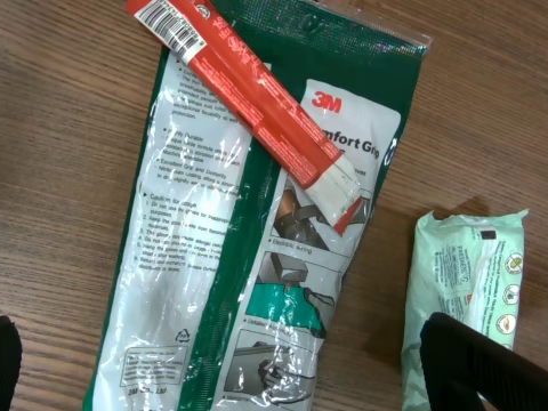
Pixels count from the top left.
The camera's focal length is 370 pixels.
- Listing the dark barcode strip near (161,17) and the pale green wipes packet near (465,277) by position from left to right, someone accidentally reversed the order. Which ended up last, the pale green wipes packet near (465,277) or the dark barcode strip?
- the dark barcode strip
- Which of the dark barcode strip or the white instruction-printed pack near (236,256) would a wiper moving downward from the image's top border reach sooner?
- the dark barcode strip
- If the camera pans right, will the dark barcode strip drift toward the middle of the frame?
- no
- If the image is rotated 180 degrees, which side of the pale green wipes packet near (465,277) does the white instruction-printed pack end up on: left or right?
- right
